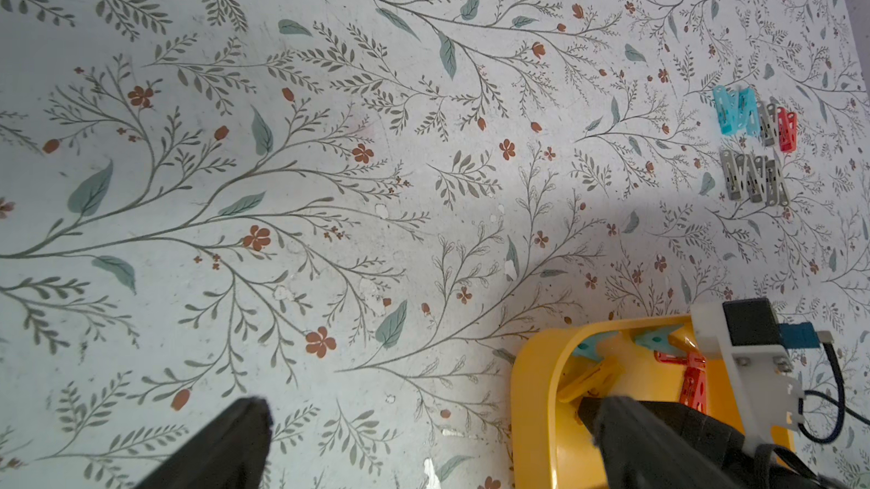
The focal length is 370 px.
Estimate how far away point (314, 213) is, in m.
0.262
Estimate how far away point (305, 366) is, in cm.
24.6
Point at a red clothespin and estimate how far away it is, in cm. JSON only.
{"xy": [785, 116], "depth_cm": 52.8}
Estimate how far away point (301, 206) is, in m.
0.260
